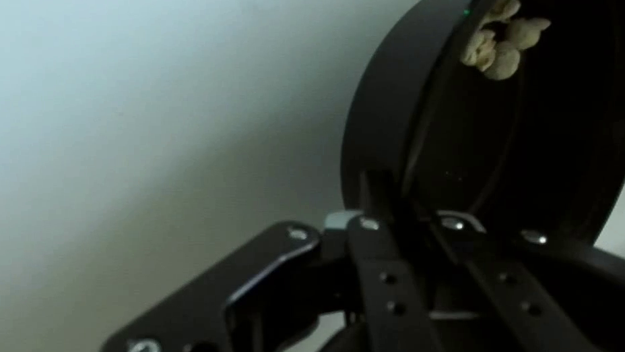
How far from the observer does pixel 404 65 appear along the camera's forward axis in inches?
6.48

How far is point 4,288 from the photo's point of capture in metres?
0.203

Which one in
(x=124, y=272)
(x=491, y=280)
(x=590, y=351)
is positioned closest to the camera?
(x=590, y=351)

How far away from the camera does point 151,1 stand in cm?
19.6

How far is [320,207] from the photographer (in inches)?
10.65

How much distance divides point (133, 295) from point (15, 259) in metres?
0.054

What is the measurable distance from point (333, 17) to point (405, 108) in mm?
102

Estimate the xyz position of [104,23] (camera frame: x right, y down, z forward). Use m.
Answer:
(-0.083, -0.060, 0.190)

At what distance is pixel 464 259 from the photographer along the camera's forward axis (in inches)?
4.27

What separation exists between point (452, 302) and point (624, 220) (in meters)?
0.401

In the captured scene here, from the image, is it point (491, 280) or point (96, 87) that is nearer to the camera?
point (491, 280)

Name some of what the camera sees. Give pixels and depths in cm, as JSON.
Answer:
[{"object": "white lumps", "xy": [503, 42], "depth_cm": 22.6}]

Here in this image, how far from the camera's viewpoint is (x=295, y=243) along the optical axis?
0.118 meters

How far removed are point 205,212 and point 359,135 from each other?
0.095 meters

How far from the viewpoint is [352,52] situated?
0.823 ft

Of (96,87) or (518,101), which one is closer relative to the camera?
(96,87)

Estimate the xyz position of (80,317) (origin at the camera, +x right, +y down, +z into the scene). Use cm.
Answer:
(-10.5, 6.4, 22.3)

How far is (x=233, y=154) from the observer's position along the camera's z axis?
0.771ft
